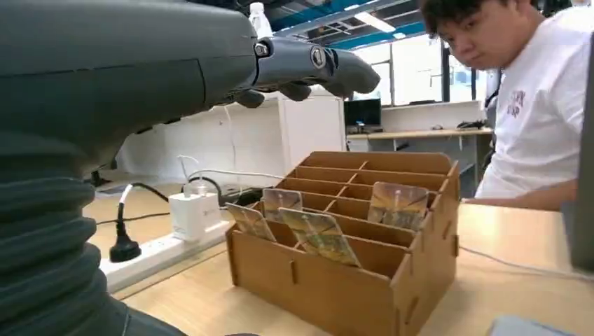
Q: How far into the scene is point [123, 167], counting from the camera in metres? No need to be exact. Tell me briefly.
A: Point [123, 167] appears at a camera distance of 1.5 m.
